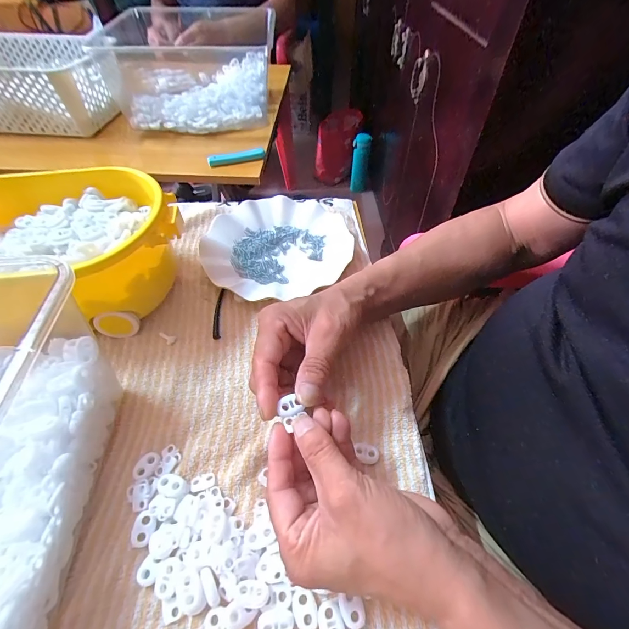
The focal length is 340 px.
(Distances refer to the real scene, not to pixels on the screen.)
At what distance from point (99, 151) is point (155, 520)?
0.638 meters

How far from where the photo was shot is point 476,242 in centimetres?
36.1

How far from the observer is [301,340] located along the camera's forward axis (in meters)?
0.272

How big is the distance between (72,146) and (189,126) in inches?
8.41

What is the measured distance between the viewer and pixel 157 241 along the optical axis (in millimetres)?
309

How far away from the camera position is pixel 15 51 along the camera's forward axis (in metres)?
0.690

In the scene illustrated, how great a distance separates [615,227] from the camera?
0.749 ft

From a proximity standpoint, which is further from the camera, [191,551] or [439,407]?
[439,407]

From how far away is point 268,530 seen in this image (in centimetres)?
23.9

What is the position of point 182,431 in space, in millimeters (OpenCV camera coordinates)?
(-115, 101, 292)

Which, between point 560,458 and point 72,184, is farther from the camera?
point 72,184

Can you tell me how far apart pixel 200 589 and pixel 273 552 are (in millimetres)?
49

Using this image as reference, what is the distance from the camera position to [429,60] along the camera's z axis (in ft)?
2.089

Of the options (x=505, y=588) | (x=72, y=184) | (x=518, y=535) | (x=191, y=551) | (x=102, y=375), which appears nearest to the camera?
(x=505, y=588)

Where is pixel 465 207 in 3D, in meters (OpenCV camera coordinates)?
(0.265, -0.188, 0.590)

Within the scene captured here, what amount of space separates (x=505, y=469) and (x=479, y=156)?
1.484 feet

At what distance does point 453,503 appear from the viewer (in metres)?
0.331

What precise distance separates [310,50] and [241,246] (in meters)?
1.650

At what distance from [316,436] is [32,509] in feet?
0.602

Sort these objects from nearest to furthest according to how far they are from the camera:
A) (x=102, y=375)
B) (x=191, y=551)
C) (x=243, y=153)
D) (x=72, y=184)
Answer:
(x=191, y=551) → (x=102, y=375) → (x=72, y=184) → (x=243, y=153)

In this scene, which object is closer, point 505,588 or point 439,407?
point 505,588

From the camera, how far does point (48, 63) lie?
2.366 ft

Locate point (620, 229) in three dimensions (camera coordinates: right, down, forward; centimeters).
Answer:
(20.4, -5.7, 22.4)
